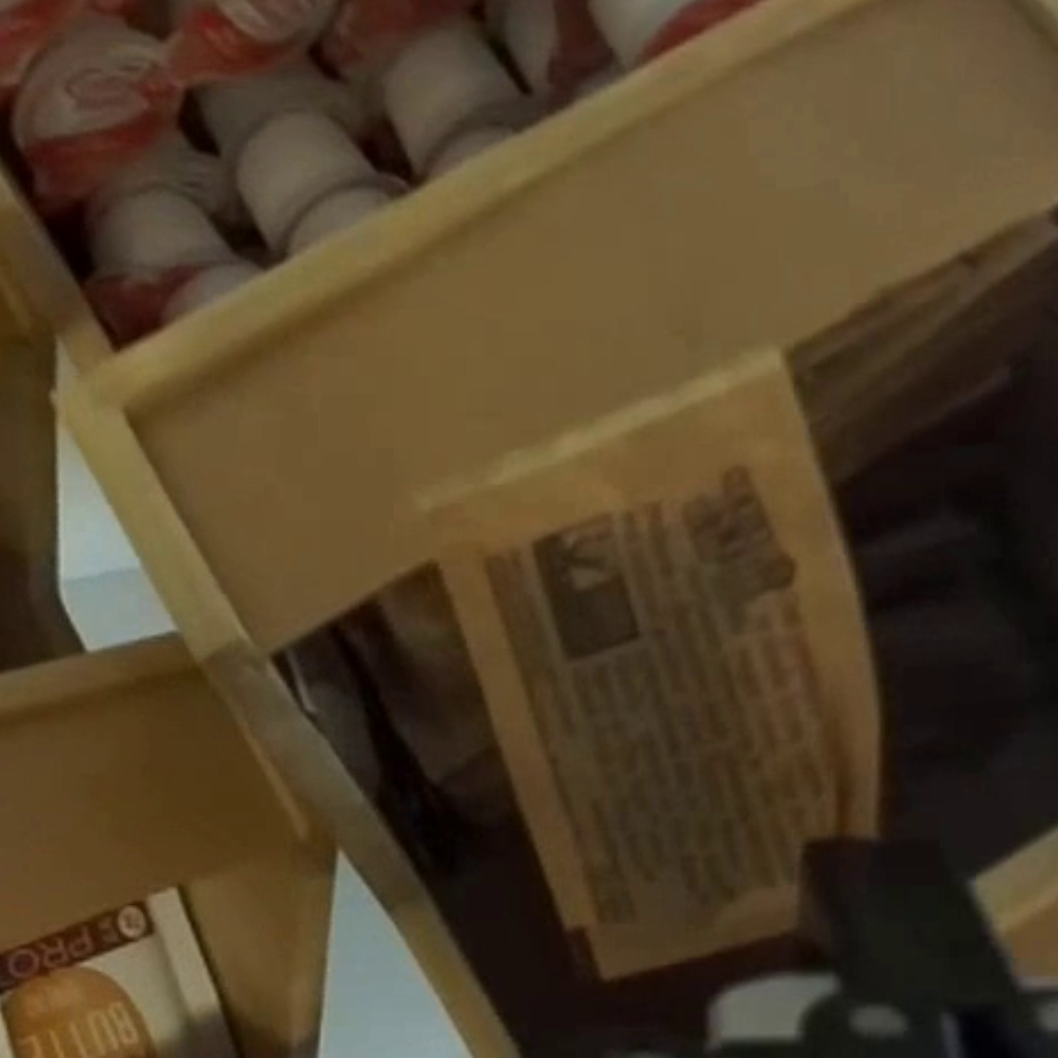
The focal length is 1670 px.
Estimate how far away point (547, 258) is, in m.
0.252
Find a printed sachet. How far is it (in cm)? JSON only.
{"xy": [679, 674], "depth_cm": 18.0}
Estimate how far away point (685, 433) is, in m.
0.174
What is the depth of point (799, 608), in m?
0.179
